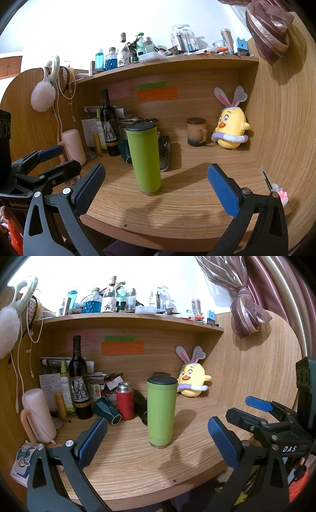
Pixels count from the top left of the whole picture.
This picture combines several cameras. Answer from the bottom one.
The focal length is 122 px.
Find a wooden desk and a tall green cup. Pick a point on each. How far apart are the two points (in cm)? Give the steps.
Wooden desk: pixel (126, 455), depth ≈ 25.3 cm
Tall green cup: pixel (161, 411), depth ≈ 24.9 cm
Offset in the image plane ≈ 14.4 cm
Depth offset = 25.3 - 24.9 = 0.4 cm
Straight-line distance = sqrt(offset in the image plane^2 + depth offset^2) = sqrt(14.4^2 + 0.4^2) = 14.4 cm
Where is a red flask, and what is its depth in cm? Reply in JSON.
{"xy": [125, 401], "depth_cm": 37.9}
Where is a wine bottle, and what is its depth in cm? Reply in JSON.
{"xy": [79, 380], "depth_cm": 33.3}
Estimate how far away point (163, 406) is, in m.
0.245
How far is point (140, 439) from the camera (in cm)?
31.8
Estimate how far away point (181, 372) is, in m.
0.631
